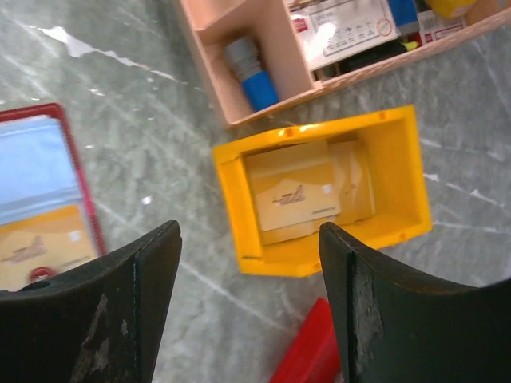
How far should the hand move laterally to line up with the yellow bin seen at (387, 133), in centimeters? Just the number. Positive means right.
12.6
How far is it, along the gripper's heading, from the fingertips to the yellow bin seen at (387, 133), in centimeters? Just the number.
15.5
